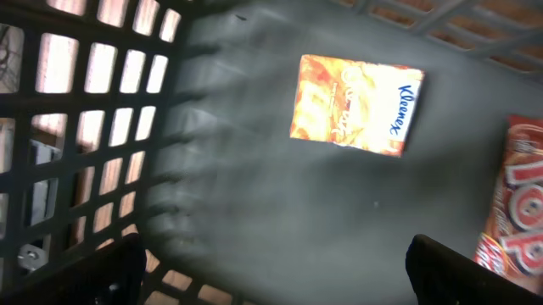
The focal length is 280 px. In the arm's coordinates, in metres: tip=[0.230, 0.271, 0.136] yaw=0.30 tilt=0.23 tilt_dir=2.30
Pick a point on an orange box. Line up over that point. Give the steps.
Orange box: pixel (357, 96)
Where the gripper would land: (287, 159)
Gap right in the picture ≈ 0.042 m
Gap up in the picture ≈ 0.050 m
Picture right, in the arm's axes = (cos(yaw), sin(yaw)) = (cos(0.30), sin(0.30)) = (0.955, 0.296)
Picture up, in the arm's axes = (-sin(yaw), cos(yaw)) = (-0.296, 0.955)
Move = gap right × picture right + gap up × picture up = 0.042 × (0.955, 0.296) + 0.050 × (-0.296, 0.955) = (0.025, 0.060) m
Target = tip + move = (0.230, 0.271) + (0.025, 0.060) = (0.255, 0.331) m
Distance to move = √(0.025² + 0.060²) = 0.065 m
Lined up before moving (within 0.02 m)? 0.065 ≥ 0.02, so no
